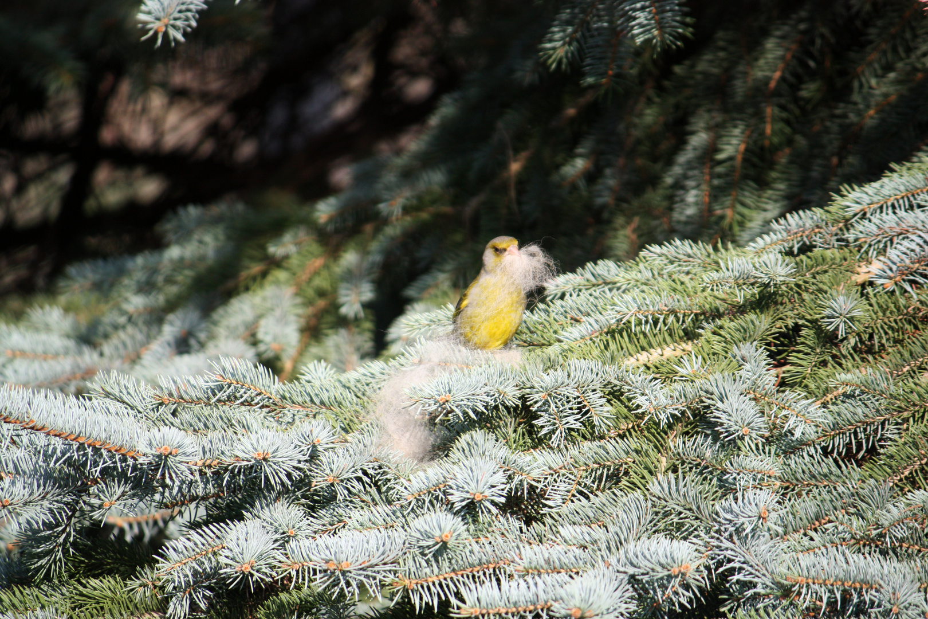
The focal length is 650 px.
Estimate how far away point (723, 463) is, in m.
0.460
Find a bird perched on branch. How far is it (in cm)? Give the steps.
Pixel: (500, 292)
Endpoints: (470, 343), (529, 245)
Apparent size = √((529 − 470)² + (343 − 245)²) = 114 px
True size ≈ 11.7 cm
Distance from the camera = focal length × true size / apparent size = 650 × 11.7 / 114 = 66.7 cm
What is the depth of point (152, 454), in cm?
43.4
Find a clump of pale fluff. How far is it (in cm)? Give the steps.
Pixel: (420, 373)
Endpoints: (384, 442), (466, 347)
Apparent size = √((466 − 384)² + (442 − 347)²) = 125 px
True size ≈ 10.6 cm
Distance from the camera = focal length × true size / apparent size = 650 × 10.6 / 125 = 55.1 cm
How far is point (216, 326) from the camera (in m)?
0.924
